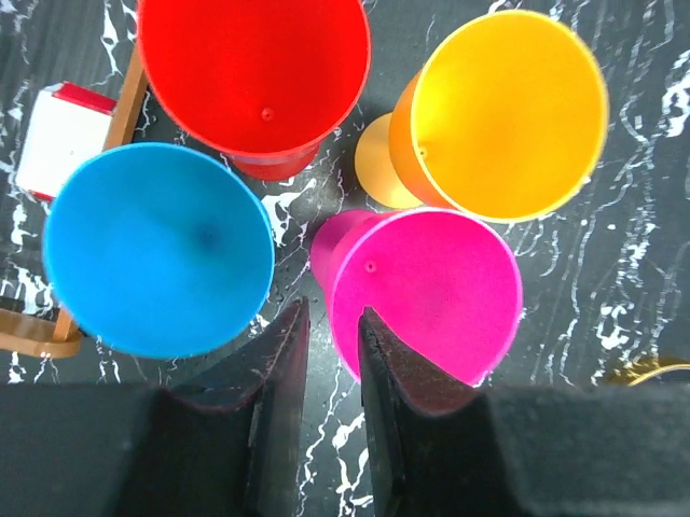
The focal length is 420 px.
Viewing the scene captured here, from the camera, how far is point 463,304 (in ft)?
0.69

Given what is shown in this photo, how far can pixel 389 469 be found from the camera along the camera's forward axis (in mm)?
68

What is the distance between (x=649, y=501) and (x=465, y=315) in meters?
0.18

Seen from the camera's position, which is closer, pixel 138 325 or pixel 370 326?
pixel 370 326

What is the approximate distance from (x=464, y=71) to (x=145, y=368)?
302 millimetres

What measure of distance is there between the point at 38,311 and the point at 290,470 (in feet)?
0.95

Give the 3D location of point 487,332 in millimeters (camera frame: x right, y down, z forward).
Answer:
(68, 32, 191)

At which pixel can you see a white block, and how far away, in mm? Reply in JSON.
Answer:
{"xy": [65, 134], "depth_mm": 280}

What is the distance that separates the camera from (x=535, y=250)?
0.35m

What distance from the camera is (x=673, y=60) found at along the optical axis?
34.7cm

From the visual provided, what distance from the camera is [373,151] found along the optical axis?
324mm

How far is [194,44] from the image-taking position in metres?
0.18

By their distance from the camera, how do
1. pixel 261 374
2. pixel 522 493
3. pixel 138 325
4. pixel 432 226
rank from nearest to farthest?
pixel 522 493
pixel 261 374
pixel 138 325
pixel 432 226

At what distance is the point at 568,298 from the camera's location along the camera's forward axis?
36.4 cm

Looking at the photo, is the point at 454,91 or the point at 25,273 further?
the point at 25,273

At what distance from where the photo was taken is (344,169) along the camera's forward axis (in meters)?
0.33

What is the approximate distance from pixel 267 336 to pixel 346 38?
0.413 ft

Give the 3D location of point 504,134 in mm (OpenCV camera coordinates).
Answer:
(89, -68, 225)
